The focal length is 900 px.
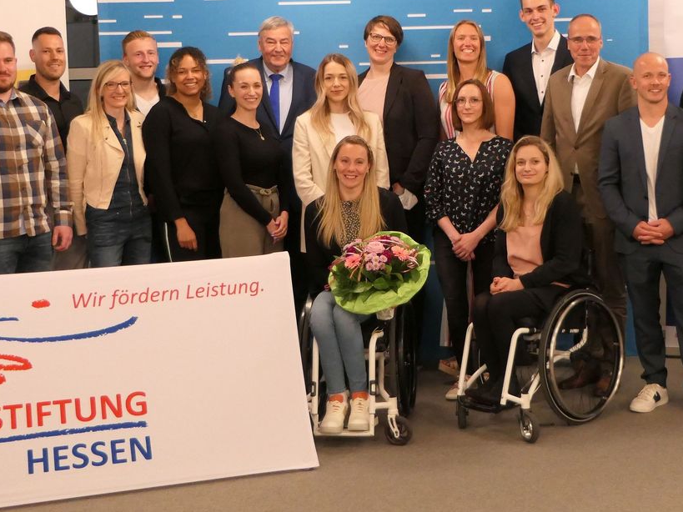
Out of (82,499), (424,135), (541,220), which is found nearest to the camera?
(82,499)

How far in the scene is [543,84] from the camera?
4859 millimetres

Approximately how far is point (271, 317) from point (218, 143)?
47.2 inches

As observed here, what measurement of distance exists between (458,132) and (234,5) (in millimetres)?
1650

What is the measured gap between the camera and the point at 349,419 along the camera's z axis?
3748 mm

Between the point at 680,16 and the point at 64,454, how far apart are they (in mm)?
4170

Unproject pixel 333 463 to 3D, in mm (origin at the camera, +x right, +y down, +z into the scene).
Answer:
(-28, 812, 3531)

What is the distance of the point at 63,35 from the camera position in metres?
5.40

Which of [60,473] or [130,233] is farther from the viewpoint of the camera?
[130,233]

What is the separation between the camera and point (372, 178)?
4135 mm

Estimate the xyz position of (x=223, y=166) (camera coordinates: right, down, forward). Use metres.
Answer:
(-0.57, -0.44, 4.40)

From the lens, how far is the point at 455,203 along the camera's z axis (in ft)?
14.4

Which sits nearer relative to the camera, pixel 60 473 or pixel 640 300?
pixel 60 473

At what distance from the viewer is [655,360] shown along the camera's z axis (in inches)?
165

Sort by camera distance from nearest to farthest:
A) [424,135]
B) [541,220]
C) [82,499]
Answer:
[82,499]
[541,220]
[424,135]

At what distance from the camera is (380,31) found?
476cm

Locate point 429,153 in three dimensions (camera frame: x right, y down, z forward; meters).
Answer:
(0.46, -0.54, 4.66)

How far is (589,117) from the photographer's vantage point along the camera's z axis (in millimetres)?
4417

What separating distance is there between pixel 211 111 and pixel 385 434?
1.88m

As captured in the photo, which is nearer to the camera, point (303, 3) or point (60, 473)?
point (60, 473)

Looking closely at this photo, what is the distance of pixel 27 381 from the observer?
327cm

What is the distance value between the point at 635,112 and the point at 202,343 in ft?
7.30

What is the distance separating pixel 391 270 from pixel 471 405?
0.70 metres
